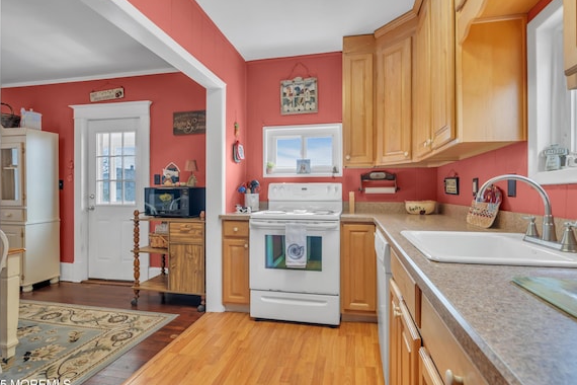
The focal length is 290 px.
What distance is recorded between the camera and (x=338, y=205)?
295 centimetres

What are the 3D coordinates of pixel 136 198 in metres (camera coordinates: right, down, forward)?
(-1.83, 0.06, 3.55)

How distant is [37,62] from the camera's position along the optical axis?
3184mm

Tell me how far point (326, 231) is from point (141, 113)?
2.65 meters

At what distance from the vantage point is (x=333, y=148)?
3.11m

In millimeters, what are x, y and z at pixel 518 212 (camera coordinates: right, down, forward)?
(1204, 102, 1500)

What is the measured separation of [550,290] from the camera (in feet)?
2.08

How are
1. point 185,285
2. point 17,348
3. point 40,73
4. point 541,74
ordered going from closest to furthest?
point 541,74 → point 17,348 → point 185,285 → point 40,73

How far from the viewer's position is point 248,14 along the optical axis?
2.35 m

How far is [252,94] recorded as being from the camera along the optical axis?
10.7 feet

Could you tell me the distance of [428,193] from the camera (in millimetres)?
2875

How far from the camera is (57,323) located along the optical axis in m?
2.50

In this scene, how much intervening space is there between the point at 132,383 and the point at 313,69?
3.03m

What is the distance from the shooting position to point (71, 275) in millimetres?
3643

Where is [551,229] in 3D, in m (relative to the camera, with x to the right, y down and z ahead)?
(0.97, 0.14, 1.06)

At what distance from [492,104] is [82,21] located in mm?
3047

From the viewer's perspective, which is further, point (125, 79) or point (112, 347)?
point (125, 79)

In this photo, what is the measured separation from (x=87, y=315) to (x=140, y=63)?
8.53ft

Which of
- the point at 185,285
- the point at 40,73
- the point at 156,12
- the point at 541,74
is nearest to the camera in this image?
the point at 541,74

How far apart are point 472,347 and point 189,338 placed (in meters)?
2.23

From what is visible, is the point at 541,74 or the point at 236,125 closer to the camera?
the point at 541,74

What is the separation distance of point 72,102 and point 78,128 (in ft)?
1.17
